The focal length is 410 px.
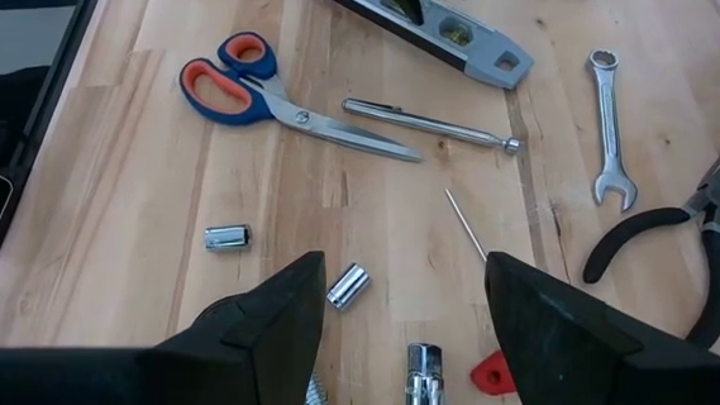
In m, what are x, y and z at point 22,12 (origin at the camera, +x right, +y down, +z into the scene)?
(-1.369, -0.772, 1.659)

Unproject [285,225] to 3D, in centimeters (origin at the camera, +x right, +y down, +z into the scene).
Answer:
(-5.0, 1.6, 27.5)

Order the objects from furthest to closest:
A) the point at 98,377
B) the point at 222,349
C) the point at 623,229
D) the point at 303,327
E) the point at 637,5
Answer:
1. the point at 637,5
2. the point at 623,229
3. the point at 303,327
4. the point at 222,349
5. the point at 98,377

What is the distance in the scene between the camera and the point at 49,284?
27.4 centimetres

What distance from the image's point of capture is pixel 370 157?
290 mm

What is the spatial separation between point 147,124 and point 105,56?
0.094m

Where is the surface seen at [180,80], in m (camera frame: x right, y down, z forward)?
(-0.143, -0.097, 0.325)

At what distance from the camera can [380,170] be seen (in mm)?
285

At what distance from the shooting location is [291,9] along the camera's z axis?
360 millimetres

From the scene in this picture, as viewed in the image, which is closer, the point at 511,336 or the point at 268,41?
the point at 511,336

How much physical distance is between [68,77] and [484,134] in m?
0.348

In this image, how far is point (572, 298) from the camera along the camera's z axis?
0.253 feet

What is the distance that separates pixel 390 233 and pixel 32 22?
80.21 inches

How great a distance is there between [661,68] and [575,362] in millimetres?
323

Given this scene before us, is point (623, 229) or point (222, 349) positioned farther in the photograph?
point (623, 229)

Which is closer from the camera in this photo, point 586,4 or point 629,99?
point 629,99

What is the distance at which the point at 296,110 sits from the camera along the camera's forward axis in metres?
0.304

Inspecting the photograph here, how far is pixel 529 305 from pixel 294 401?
0.164 ft

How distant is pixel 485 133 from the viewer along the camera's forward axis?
0.281m

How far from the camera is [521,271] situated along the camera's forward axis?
90 millimetres

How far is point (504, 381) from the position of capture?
212 mm

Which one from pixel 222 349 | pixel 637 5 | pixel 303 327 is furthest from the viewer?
pixel 637 5

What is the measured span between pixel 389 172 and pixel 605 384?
22.9cm
